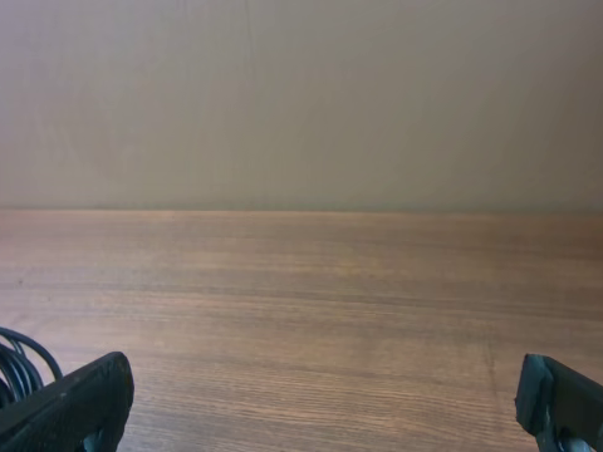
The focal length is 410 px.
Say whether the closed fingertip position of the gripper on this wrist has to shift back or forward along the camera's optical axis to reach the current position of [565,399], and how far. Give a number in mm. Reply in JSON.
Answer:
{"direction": "back", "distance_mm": 19}

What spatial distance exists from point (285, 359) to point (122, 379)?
0.922 ft

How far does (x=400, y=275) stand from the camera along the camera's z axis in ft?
1.520

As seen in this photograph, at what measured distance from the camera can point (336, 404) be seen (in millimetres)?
311

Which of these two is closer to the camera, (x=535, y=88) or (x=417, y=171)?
(x=535, y=88)

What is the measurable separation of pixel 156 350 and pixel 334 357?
16.7cm

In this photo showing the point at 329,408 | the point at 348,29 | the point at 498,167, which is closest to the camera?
the point at 329,408

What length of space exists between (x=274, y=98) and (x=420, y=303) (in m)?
0.359

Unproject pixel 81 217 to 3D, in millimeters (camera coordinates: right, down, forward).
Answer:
(-367, -14, 707)

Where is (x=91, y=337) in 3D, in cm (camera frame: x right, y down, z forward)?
(-20.7, 11.0, 41.6)

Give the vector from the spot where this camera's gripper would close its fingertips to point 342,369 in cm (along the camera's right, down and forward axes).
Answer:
(2.8, 8.7, 24.8)

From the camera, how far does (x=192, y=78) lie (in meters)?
0.606

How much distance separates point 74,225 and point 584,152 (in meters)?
0.780

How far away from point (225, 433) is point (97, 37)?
1.893ft

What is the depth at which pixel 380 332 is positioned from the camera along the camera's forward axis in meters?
0.380

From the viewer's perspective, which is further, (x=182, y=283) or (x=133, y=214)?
(x=133, y=214)

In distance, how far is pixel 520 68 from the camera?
508 millimetres

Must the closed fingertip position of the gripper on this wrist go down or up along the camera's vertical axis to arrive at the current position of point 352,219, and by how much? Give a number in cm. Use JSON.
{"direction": "up", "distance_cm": 4.5}

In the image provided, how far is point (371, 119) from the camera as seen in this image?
1.901 ft

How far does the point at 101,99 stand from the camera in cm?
65.2

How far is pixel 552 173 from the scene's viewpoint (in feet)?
1.839

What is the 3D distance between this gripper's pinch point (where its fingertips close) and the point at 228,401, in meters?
0.261

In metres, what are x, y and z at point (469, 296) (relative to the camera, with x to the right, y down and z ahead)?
(0.176, 0.074, 0.414)

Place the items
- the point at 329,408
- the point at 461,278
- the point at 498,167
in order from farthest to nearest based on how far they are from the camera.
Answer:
the point at 498,167 > the point at 461,278 > the point at 329,408

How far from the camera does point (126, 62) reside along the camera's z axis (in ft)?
2.021

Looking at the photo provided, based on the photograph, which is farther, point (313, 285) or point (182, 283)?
point (182, 283)

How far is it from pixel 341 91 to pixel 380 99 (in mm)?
56
